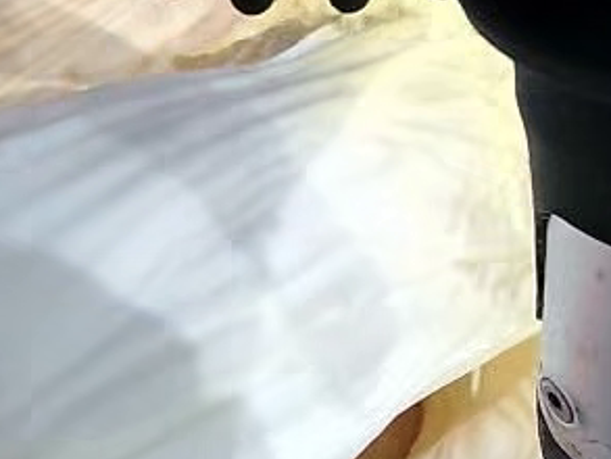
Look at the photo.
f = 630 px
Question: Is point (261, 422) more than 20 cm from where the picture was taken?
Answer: no

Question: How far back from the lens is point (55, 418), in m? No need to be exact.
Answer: 0.12

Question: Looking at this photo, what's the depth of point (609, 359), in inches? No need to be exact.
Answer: 3

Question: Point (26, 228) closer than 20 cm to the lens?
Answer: yes

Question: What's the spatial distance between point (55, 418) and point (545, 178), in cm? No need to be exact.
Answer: 10

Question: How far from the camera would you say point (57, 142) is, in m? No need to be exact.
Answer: 0.14

